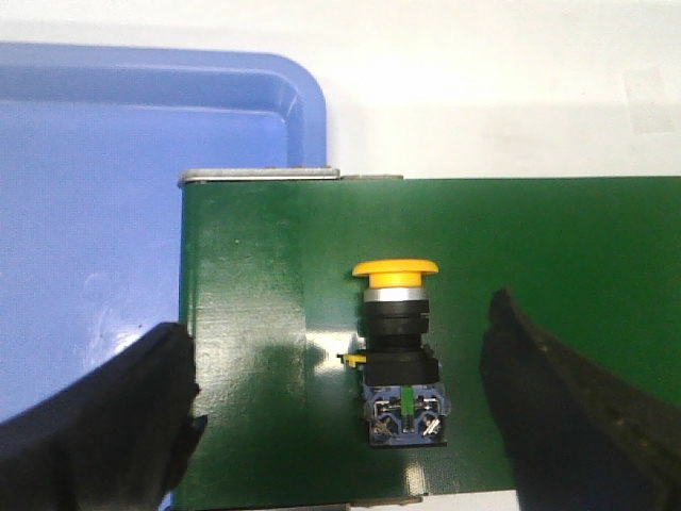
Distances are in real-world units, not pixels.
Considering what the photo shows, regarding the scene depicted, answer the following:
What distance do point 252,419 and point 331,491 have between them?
0.046 m

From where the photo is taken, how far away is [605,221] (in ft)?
0.878

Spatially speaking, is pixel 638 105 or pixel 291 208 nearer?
pixel 291 208

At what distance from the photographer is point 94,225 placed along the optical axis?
308 mm

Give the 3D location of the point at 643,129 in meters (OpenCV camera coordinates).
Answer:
(0.204, -0.069, 0.355)

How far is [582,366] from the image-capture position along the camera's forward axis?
0.086 m

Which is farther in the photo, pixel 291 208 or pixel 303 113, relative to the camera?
pixel 303 113

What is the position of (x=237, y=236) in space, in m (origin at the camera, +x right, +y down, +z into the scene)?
(-0.050, 0.002, 0.250)

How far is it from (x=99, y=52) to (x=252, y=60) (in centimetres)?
8.5

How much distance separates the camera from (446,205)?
0.861ft

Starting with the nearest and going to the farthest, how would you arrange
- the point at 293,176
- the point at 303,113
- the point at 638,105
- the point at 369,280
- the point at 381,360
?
the point at 381,360
the point at 369,280
the point at 293,176
the point at 303,113
the point at 638,105

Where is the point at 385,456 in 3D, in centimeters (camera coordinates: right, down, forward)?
(2.0, 10.0, 23.3)

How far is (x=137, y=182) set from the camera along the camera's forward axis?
12.37 inches

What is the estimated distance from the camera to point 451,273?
255 millimetres

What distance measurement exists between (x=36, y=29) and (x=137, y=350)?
0.310 meters

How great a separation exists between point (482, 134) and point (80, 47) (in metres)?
0.247

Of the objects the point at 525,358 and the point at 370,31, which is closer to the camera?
the point at 525,358

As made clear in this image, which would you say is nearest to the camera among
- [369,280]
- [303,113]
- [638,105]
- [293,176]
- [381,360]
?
[381,360]

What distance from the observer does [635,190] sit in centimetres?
27.3

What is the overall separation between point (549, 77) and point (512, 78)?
26mm

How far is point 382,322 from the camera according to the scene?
0.733 feet

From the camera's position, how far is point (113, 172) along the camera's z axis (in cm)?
31.4

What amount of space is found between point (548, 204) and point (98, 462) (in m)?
0.241
